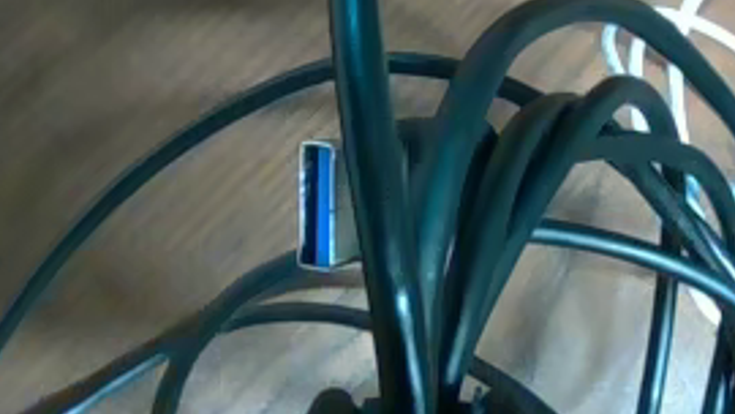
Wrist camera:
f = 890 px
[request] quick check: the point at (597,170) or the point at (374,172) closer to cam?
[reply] The point at (374,172).
